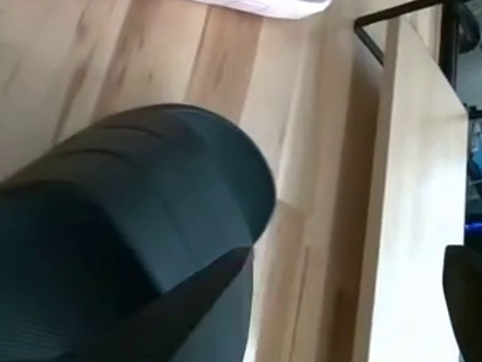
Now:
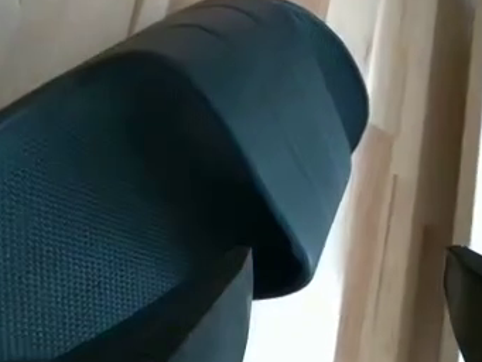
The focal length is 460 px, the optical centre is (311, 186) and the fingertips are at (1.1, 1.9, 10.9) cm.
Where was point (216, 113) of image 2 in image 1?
[119, 228]
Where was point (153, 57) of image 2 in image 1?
[61, 184]
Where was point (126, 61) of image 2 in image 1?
[37, 189]
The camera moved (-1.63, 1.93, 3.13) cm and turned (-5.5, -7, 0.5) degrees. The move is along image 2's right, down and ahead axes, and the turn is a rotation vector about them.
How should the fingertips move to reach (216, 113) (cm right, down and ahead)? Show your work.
In image 1: (119, 228)
Lens distortion: small
Corrected for the turn = (119, 228) rotated by (5.5, 7, -0.5) degrees = (183, 184)
Shift in y = 184 - 113 = 71 px
Pixels from centre = 184 - 186 = -2 px
Depth = (focal length * move down - pixels from centre * move ahead) / shift = (460 * 1.93 - (-2) * 3.13) / 71 = (887.8 - (-6.26)) / 71 = 894.06 / 71 = 12.6 cm
Right of the camera = (x - centre x) * depth / focal length = (216 - 311) * 12.6 / 460 = -2.6 cm
Down from the camera = (y - centre y) * depth / focal length = (113 - 186) * 12.6 / 460 = -2.0 cm
From the fingertips = (right, down, depth) - fingertips = (-2.6, -2.0, 12.6) - (1.1, 1.9, 10.9) = (-3.7, -3.9, 1.7) cm
Between the fingers? no
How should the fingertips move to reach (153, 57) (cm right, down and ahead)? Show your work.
In image 1: (61, 184)
Lens distortion: small
Corrected for the turn = (61, 184) rotated by (5.5, 7, -0.5) degrees = (128, 143)
Shift in y = 143 - 57 = 86 px
Pixels from centre = 143 - 186 = -43 px
Depth = (focal length * move down - pixels from centre * move ahead) / shift = (460 * 1.93 - (-43) * 3.13) / 86 = (887.8 - (-134.59)) / 86 = 1022.39 / 86 = 11.9 cm
Right of the camera = (x - centre x) * depth / focal length = (153 - 311) * 11.9 / 460 = -4.1 cm
Down from the camera = (y - centre y) * depth / focal length = (57 - 186) * 11.9 / 460 = -3.3 cm
From the fingertips = (right, down, depth) - fingertips = (-4.1, -3.3, 11.9) - (1.1, 1.9, 10.9) = (-5.2, -5.2, 1.0) cm
Between the fingers? no
